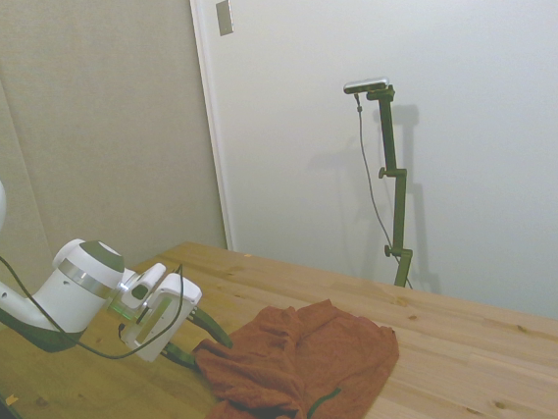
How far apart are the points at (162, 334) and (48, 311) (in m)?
0.215
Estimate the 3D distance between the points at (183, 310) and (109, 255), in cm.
16.6
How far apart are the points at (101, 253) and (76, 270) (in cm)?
4.4
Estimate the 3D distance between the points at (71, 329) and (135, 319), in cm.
13.5
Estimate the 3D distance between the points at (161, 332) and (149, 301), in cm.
7.5
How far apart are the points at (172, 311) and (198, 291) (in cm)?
5.9
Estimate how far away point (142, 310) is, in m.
0.689
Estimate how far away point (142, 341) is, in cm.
72.8
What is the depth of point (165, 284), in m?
0.661
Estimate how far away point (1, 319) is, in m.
0.520
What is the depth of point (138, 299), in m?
0.669
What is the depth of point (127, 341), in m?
0.736
